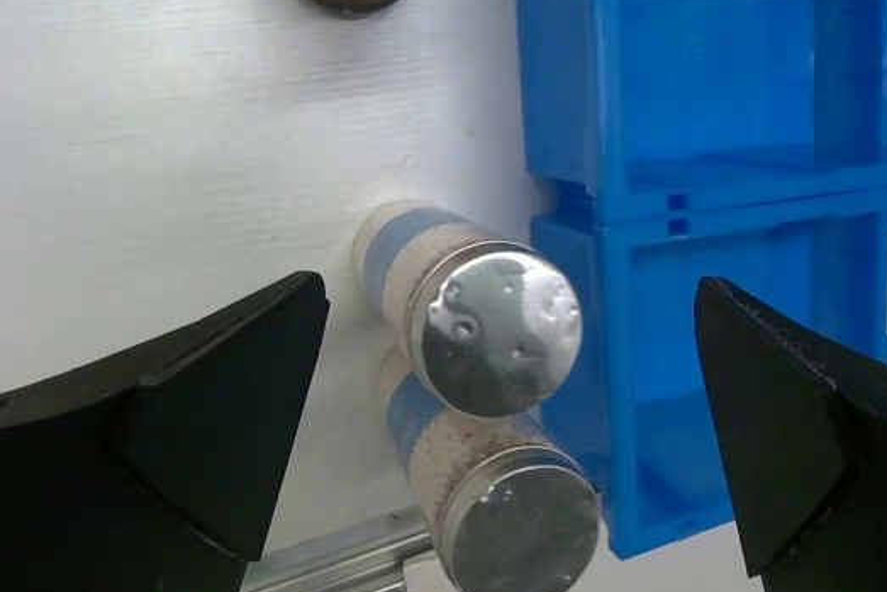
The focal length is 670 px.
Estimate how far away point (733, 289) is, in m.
0.132
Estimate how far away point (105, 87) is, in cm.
29.0
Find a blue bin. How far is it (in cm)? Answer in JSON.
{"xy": [631, 416], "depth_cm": 28.4}
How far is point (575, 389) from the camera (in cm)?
32.8
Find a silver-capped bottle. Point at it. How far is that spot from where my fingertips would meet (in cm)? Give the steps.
Where the fingertips would meet: at (505, 290), depth ≈ 14.9 cm
Silver-capped bottle: at (484, 318), depth ≈ 21.3 cm
Forward = object depth - fingertip depth = 21.3 - 14.9 = 6.4 cm
Right of the fingertips ≈ -0.9 cm
Down from the fingertips ≈ 1.6 cm
Distance = √(forward² + right² + down²) = √(6.4² + (-0.9)² + 1.6²) = 6.7 cm
